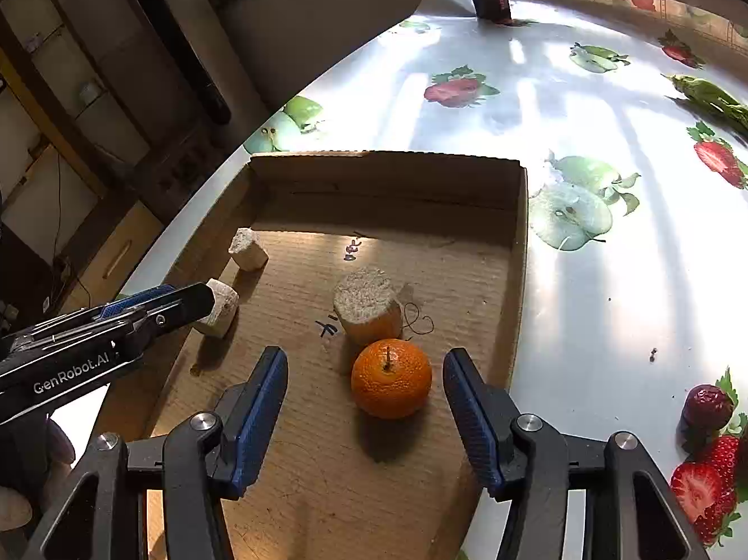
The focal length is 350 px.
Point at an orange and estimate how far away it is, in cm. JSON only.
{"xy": [392, 374], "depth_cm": 13.3}
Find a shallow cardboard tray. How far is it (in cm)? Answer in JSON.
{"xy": [357, 511], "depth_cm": 12.7}
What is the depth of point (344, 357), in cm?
17.3
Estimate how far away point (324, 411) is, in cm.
15.9
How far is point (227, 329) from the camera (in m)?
0.204
